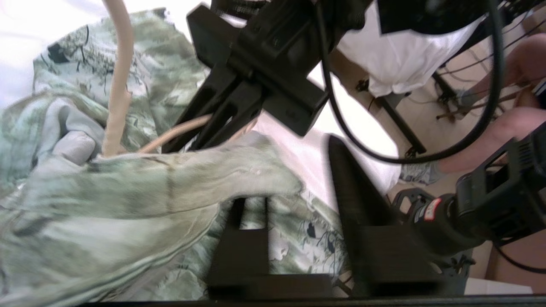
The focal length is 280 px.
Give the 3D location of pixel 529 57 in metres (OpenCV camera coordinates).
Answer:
(1.121, -0.435, 1.202)

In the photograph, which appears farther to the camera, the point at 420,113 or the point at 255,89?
the point at 420,113

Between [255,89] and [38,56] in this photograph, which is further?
[38,56]

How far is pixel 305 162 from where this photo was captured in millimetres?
438

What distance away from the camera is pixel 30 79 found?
326 millimetres

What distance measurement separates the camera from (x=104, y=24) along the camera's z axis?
387mm

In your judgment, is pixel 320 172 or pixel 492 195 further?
pixel 320 172

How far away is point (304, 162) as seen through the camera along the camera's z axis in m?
0.44

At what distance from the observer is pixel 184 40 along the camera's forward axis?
434 millimetres

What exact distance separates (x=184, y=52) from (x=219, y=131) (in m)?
0.33

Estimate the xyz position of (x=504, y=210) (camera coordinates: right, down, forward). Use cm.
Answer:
(26.8, 6.3, 31.8)

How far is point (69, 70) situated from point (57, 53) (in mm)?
25

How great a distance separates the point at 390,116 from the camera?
4.470 feet

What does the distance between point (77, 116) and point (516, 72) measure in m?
1.68

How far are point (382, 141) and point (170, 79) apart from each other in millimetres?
398

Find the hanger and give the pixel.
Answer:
[117, 85]

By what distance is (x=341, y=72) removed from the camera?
4.016 ft

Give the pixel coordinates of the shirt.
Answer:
(128, 201)

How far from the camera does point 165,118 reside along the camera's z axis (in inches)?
15.20
